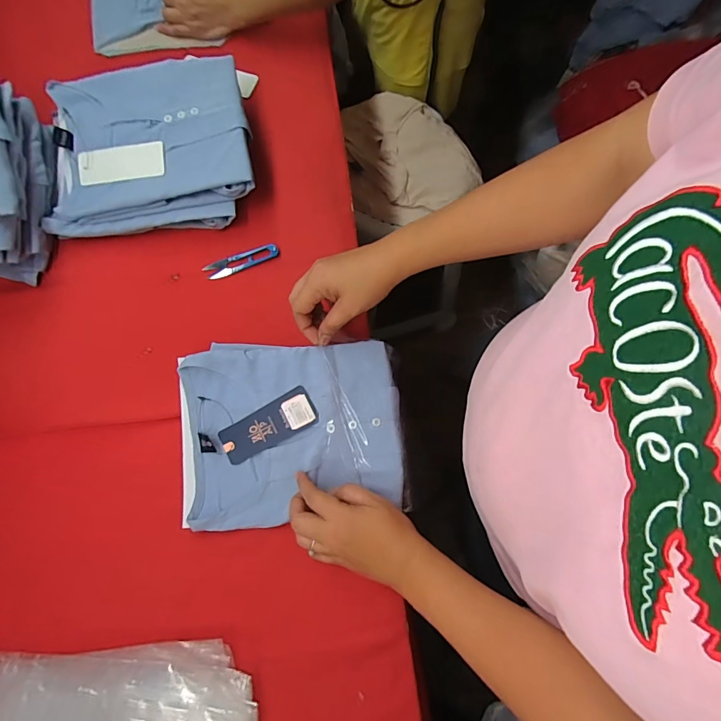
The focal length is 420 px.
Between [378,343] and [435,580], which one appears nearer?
[435,580]

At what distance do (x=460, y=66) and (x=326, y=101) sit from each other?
0.414 metres

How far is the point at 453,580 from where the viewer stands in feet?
1.312

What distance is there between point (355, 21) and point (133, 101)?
0.544m

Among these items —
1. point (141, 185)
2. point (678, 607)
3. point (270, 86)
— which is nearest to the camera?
point (678, 607)

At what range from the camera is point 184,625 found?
18.53 inches

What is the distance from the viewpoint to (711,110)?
0.823ft

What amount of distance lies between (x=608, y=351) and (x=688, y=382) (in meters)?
0.040

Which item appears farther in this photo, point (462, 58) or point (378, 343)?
point (462, 58)

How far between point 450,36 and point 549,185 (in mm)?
671

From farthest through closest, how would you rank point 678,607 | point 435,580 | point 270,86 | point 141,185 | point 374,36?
point 374,36, point 270,86, point 141,185, point 435,580, point 678,607

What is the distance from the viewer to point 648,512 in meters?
0.187

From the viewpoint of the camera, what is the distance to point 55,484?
519mm

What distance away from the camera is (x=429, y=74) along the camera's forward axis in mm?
871

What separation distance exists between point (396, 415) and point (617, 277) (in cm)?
31.7

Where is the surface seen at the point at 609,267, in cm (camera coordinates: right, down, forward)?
(13.5, -5.1, 22.6)

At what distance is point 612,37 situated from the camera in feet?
3.198

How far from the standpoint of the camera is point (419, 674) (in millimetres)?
771

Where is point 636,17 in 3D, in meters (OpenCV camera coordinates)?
(0.611, -0.759, 0.920)

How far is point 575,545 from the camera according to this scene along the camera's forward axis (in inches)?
8.84

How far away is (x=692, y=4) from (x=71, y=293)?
1.251m

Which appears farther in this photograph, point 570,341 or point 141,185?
point 141,185

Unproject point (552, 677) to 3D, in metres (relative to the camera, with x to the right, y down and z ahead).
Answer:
(0.140, 0.232, 0.303)
